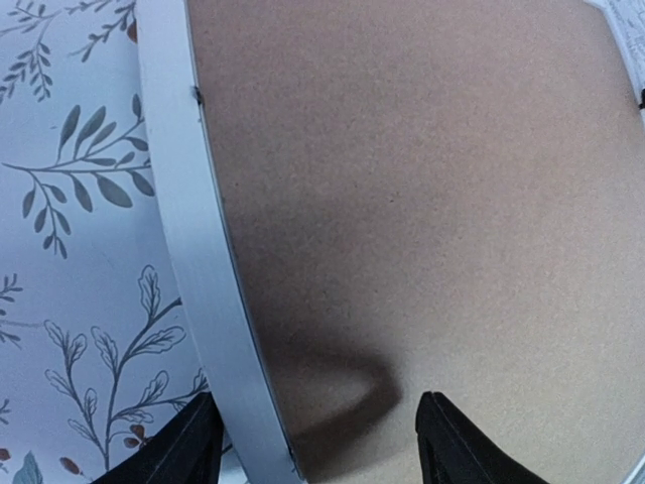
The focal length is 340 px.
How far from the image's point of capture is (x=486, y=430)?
4.53 inches

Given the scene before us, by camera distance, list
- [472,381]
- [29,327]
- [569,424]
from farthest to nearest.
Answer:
[569,424]
[472,381]
[29,327]

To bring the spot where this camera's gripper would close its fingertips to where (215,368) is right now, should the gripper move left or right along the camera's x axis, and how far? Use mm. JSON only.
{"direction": "left", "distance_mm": 29}

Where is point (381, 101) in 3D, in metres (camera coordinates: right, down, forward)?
(0.021, -0.045, 0.107)

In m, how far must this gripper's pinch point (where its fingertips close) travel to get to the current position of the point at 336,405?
0.009

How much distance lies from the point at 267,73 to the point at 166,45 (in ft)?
0.109

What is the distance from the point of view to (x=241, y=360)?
90 mm

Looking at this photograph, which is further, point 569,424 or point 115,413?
point 569,424

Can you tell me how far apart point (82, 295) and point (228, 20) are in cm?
9.8

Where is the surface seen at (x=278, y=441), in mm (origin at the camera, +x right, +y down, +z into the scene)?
(-12, 62, 92)

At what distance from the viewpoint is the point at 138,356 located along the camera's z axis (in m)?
0.090

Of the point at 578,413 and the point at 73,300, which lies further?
the point at 578,413

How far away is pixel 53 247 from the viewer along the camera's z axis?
8.3 cm

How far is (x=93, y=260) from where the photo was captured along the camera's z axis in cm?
8.7

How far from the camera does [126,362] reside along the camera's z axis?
0.088m

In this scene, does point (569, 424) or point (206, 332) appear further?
point (569, 424)

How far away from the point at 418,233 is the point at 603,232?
126 millimetres

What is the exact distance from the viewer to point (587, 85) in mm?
147

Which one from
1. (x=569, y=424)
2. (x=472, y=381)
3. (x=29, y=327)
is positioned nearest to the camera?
(x=29, y=327)

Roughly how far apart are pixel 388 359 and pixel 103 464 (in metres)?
0.105

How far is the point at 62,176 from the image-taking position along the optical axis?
0.084 metres

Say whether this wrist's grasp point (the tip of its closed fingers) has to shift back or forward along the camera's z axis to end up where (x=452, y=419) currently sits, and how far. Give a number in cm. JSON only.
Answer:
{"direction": "back", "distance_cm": 2.1}

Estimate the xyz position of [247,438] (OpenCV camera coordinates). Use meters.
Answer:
(-0.022, 0.060, 0.089)

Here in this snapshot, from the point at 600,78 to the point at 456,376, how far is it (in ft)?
0.682

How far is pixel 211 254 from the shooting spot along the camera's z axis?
90mm

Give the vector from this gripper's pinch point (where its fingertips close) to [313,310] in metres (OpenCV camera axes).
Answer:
(-0.002, -0.030, 0.006)

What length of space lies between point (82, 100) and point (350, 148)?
0.089m
